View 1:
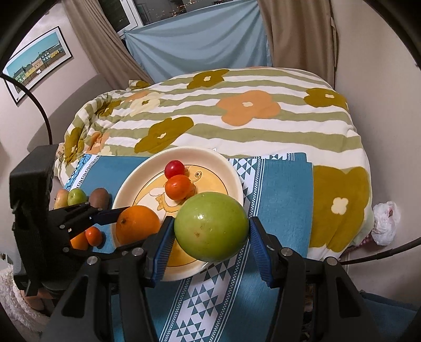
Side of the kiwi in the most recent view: left.
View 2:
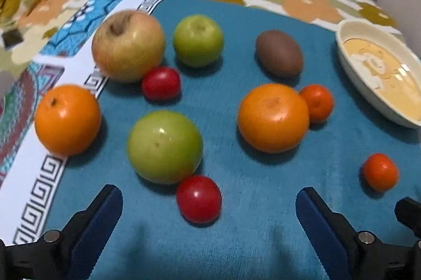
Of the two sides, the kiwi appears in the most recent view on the right.
